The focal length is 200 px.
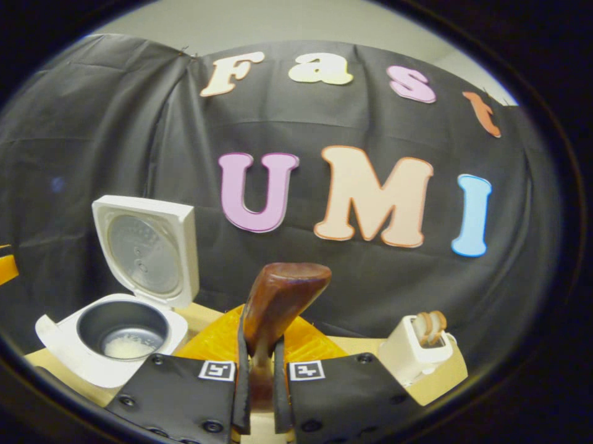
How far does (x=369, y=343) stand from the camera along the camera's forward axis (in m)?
0.493

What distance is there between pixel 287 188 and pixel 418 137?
1.702 ft

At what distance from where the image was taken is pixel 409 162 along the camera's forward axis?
54.9cm

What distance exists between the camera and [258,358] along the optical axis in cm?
8.5

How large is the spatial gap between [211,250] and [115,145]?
60.5cm

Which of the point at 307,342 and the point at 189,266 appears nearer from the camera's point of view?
the point at 307,342

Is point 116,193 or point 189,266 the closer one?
point 189,266

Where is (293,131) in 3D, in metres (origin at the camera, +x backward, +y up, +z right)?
(-0.594, 0.339, 0.002)

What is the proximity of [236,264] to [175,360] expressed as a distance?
2.121 ft

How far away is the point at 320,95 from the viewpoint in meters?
0.573

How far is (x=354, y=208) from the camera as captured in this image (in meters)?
0.593

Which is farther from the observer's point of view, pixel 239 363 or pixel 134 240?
pixel 134 240

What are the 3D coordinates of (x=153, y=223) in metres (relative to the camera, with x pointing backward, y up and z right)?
(-0.245, -0.001, -0.214)

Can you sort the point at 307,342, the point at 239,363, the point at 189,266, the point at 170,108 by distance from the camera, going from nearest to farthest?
the point at 239,363, the point at 307,342, the point at 189,266, the point at 170,108

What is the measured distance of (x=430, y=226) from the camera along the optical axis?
21.67 inches

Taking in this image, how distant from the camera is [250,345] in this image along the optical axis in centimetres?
8.6

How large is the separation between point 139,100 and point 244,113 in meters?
0.415

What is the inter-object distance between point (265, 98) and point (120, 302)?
0.838 metres

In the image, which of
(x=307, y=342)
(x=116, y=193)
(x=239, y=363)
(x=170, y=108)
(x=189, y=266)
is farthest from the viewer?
(x=170, y=108)

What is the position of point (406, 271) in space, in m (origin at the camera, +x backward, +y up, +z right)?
(-0.574, -0.180, 0.373)

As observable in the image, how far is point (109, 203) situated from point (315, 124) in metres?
0.621

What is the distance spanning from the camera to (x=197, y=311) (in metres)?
0.538

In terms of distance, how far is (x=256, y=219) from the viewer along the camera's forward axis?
642mm
